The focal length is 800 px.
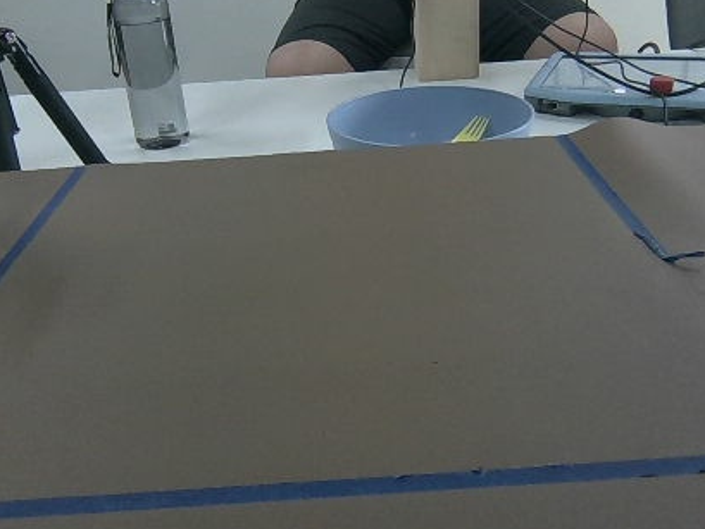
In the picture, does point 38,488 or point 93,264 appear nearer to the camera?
point 38,488

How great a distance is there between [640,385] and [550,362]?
0.137ft

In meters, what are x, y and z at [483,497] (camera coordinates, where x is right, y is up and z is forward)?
(0.050, -0.089, 0.307)

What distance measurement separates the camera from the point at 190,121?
1.120 metres

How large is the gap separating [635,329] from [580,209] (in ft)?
0.492

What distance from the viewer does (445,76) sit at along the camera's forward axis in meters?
1.230

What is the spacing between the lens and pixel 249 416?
1.179 ft

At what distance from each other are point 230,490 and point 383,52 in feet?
3.999

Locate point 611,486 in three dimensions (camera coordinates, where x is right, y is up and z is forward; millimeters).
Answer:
(99, -86, 307)

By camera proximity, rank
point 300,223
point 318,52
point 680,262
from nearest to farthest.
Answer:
point 680,262, point 300,223, point 318,52

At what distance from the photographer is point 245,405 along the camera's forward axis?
0.367 metres

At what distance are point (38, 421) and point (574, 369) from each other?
0.249 metres

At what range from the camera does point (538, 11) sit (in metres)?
1.404

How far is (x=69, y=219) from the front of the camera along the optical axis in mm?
573

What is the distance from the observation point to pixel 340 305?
44.1cm

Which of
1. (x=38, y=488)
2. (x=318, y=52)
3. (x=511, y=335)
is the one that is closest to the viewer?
(x=38, y=488)

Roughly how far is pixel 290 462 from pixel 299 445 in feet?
0.037

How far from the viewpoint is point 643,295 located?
433mm

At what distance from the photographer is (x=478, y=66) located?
48.20 inches

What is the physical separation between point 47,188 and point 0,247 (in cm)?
10.5

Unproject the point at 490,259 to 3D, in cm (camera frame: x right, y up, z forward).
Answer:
(8.3, 0.3, 48.0)

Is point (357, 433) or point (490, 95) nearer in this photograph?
point (357, 433)

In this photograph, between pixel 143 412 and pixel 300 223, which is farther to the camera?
pixel 300 223
